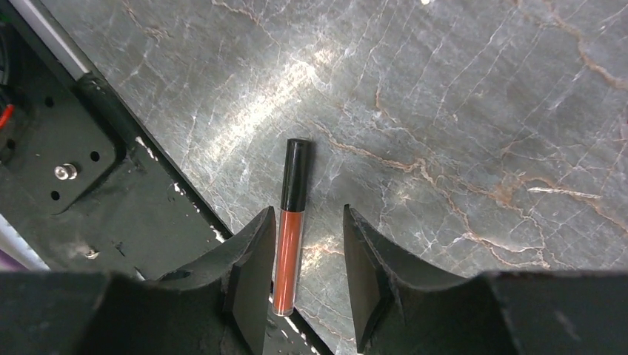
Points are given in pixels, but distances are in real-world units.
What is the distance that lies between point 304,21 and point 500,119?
0.363 feet

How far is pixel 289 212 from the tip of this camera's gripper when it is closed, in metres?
0.03

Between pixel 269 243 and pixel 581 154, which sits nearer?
pixel 269 243

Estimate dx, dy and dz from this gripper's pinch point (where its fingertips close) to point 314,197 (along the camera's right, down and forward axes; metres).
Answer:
(0.003, -0.006, 0.033)

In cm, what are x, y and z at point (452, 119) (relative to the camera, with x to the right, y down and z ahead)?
(7.2, -3.0, 16.3)

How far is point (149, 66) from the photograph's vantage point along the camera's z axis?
0.18m

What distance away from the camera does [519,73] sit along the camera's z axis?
0.504 feet

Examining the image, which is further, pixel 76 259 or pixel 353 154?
pixel 76 259

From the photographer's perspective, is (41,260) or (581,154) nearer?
(581,154)

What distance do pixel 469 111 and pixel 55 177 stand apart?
0.794 ft

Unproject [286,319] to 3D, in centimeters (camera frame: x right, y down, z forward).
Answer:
(-1.6, 8.9, 20.1)

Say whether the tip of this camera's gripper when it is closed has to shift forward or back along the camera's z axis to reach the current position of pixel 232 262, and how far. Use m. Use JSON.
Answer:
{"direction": "back", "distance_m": 0.066}

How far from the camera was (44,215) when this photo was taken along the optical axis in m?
0.21

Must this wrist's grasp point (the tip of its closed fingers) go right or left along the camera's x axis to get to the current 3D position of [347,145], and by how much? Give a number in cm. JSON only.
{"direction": "right", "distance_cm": 2.1}

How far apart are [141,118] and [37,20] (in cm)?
8.1

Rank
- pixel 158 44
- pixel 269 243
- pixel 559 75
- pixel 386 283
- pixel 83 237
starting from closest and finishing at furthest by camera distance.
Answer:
pixel 386 283 < pixel 269 243 < pixel 559 75 < pixel 158 44 < pixel 83 237

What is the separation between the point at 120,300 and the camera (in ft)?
0.11

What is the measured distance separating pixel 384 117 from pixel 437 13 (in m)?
0.06

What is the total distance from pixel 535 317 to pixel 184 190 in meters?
0.19

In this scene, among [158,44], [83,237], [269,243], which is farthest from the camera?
[83,237]

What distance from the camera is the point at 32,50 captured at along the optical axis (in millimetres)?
180

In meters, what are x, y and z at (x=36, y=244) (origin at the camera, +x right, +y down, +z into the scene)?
(-0.187, 0.045, 0.215)

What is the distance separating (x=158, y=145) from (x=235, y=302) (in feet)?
0.50

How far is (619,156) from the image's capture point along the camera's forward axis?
0.15 metres

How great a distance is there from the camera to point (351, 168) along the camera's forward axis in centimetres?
17.5

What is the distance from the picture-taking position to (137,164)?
194mm

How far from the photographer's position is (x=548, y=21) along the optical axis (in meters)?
0.15
